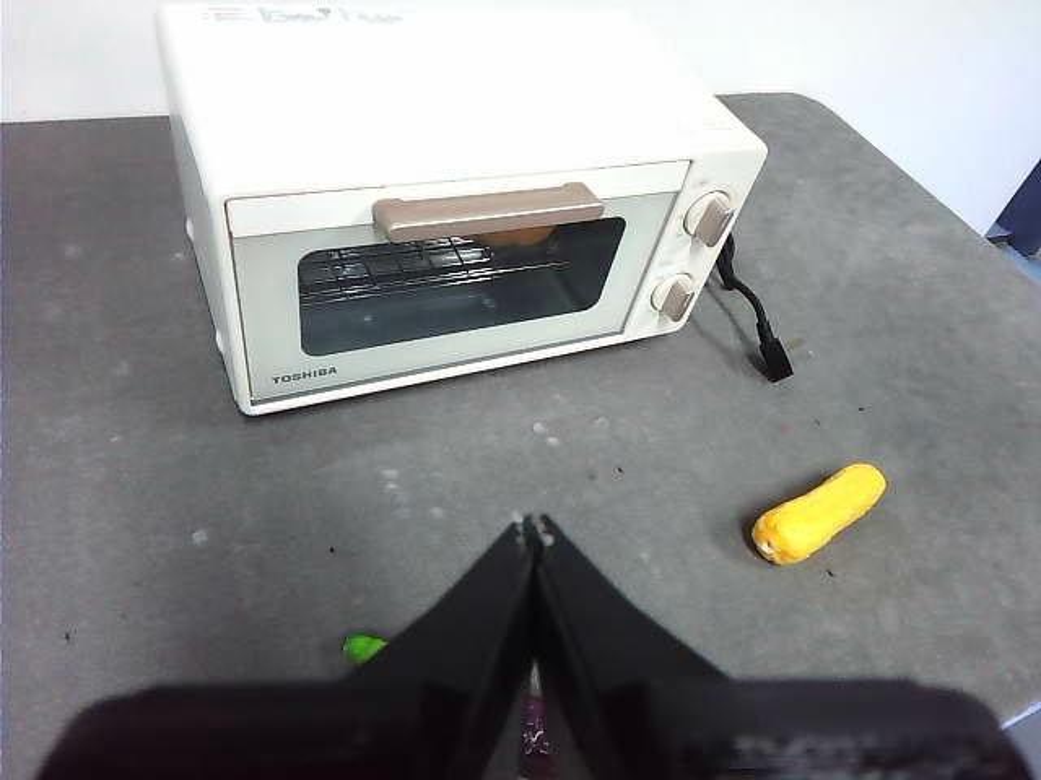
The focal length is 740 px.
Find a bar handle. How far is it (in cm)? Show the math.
Position in the image: (464, 215)
Edges: (375, 222), (600, 202)
Apparent size = √((600 − 375)² + (222 − 202)²) = 226 px
True size ≈ 13.6 cm
Distance from the camera = focal length × true size / apparent size = 740 × 13.6 / 226 = 44.5 cm
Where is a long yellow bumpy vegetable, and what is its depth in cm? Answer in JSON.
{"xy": [804, 524], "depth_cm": 51.4}
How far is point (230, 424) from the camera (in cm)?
51.7
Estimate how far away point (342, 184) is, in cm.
38.9
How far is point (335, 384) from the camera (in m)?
0.511
